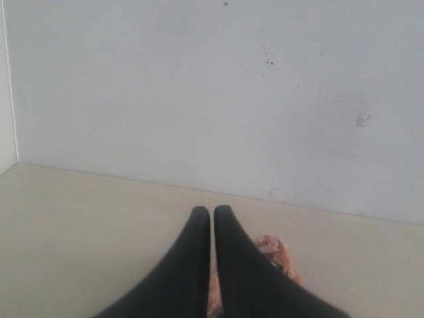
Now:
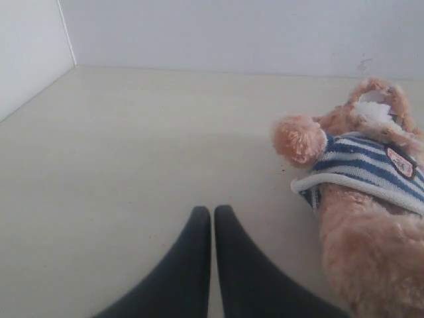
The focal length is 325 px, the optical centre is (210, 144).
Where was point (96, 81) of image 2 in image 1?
[36, 184]
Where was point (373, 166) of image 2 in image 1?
out of view
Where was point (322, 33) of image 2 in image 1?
[241, 164]
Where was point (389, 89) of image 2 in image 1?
[278, 245]
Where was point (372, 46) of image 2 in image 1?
[279, 178]
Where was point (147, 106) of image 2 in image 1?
[84, 218]
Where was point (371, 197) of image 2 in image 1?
out of view
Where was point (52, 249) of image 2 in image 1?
out of view
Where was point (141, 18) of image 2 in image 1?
[90, 133]
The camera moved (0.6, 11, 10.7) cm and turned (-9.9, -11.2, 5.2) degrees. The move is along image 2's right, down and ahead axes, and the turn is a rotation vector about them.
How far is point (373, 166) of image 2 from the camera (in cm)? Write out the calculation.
Match in image 1: out of view, so can't triangulate
Estimated depth ≈ 28.1 cm
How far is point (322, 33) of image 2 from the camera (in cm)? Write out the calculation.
Match in image 1: (241, 164)
Lens distortion: small
Without the rotation = (241, 164) rotated by (9.9, 11.2, -5.2) degrees = (307, 101)
Parallax in y = 101 - 33 = 68 px
Pixels from centre = 101 - 144 = -43 px
Depth = (focal length · move down - pixels from centre · move ahead) / parallax = (325 · 11 - (-43) · 10.7) / 68 = (3575 - (-460.1)) / 68 = 4035.1 / 68 = 59.3 cm
